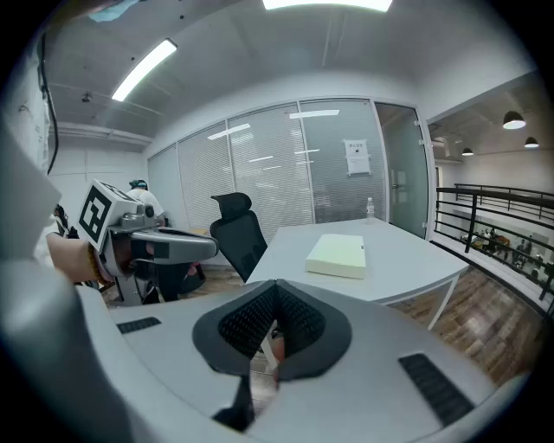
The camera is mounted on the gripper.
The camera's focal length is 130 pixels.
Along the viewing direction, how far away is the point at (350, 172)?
5.2 ft

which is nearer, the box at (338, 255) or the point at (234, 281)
the box at (338, 255)

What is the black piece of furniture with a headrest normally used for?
Sitting at a desk

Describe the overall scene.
A wide fisheye view shows an indoor workspace with a white table, a black chair and glass partitions with blinds. A pale yellow box and a clear bottle sit on the table, and at the left someone's hand is near a device with a black and white square marker. On the right, a black railing overlooks a lower area with hanging lamps.

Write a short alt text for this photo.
Fisheye view past a gripper toward a white table in an office with glass partitions.

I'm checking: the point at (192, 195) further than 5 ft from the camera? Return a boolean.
true

